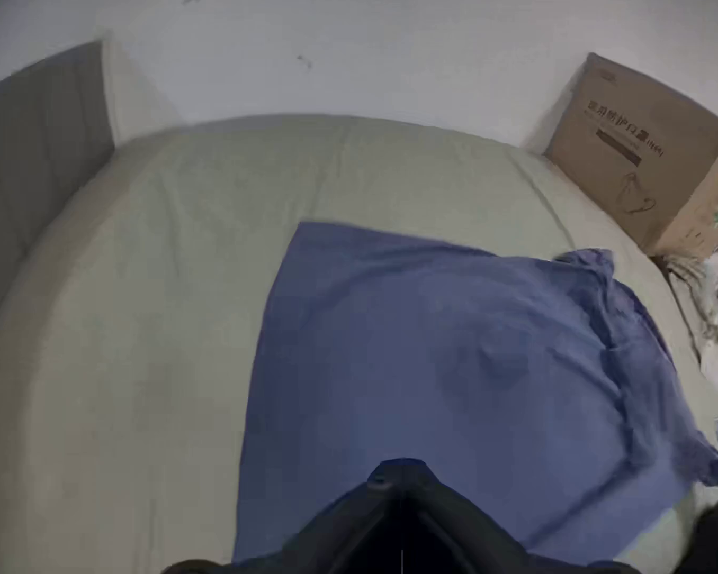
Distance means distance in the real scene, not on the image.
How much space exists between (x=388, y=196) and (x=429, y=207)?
7.2 cm

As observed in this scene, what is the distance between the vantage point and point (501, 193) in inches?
23.50

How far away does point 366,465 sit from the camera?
0.693 feet

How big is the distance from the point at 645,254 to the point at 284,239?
0.924 m

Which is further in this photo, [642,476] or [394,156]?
[394,156]

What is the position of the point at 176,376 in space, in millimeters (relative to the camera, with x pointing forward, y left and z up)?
(251, 179, -78)

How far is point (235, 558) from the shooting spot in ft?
0.493

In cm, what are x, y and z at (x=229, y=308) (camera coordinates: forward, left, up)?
(31.0, 14.1, -1.9)

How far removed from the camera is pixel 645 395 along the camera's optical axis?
253mm

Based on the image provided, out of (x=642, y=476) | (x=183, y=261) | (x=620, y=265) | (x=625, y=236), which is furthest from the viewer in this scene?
(x=625, y=236)

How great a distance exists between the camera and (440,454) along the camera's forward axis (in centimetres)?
22.0

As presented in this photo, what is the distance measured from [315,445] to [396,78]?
36.68 inches

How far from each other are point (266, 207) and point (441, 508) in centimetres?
45.6

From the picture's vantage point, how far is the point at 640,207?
0.600 metres

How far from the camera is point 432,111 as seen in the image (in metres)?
0.846

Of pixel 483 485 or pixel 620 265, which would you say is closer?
pixel 483 485

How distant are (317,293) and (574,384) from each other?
31.4cm

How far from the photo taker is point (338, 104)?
803 millimetres

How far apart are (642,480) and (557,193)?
0.751m

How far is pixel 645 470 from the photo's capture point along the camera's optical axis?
7.47 inches

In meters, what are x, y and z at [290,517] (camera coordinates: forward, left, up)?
(0.179, 0.059, -0.169)

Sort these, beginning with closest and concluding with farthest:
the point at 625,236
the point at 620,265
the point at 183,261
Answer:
1. the point at 183,261
2. the point at 620,265
3. the point at 625,236
